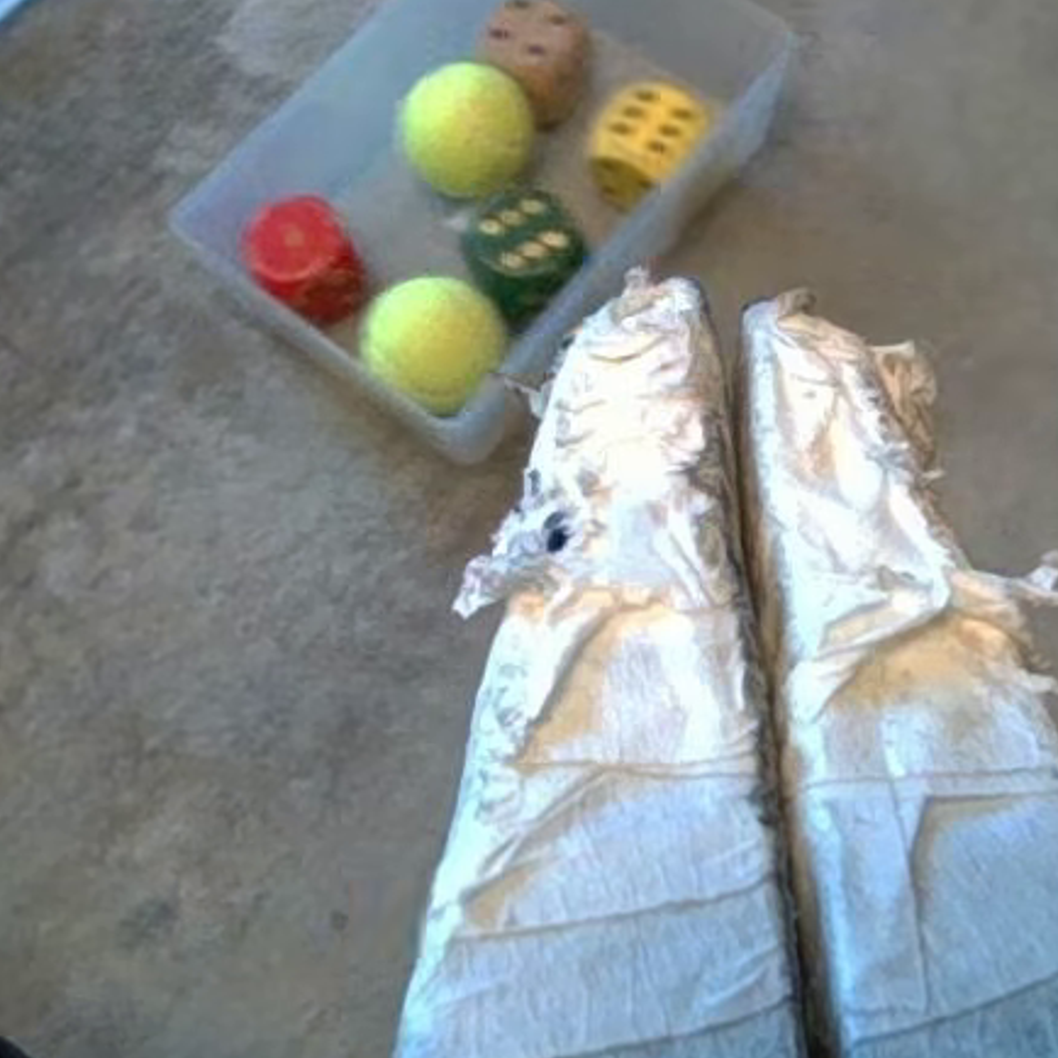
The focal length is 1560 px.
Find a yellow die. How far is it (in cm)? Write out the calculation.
Location: (652, 123)
Edge pixels: (596, 182), (686, 92)
Size in pixels = √((686 − 596)² + (182 − 92)²) = 127 px
Real size ≈ 6.2 cm
Depth = focal length × real size ÷ size in pixels = 1560 × 6.2 ÷ 127 = 76.2 cm
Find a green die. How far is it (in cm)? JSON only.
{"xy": [522, 240], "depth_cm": 73.9}
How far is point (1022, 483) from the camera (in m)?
0.734
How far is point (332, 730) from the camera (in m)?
0.707
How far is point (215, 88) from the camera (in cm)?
84.8
